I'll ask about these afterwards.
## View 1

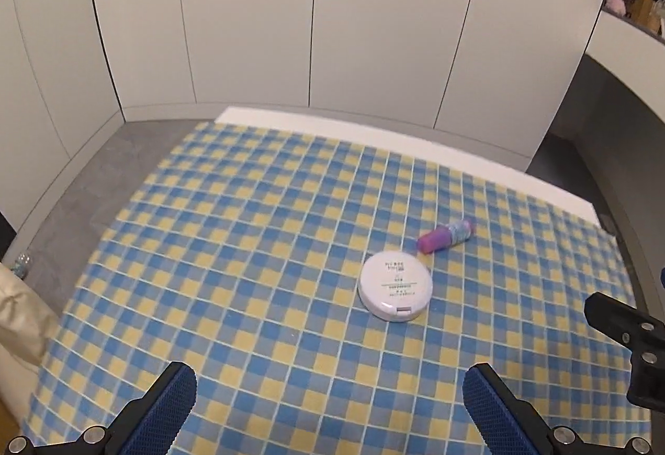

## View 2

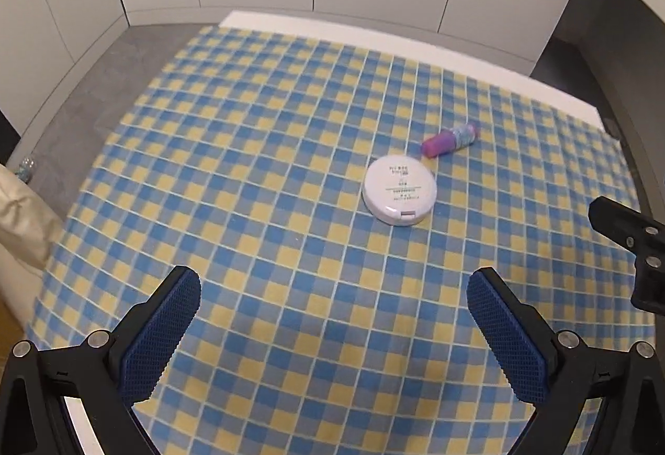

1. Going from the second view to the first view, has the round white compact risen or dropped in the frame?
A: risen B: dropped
B
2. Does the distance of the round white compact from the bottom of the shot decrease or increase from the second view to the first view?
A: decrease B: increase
A
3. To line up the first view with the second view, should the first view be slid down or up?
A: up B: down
A
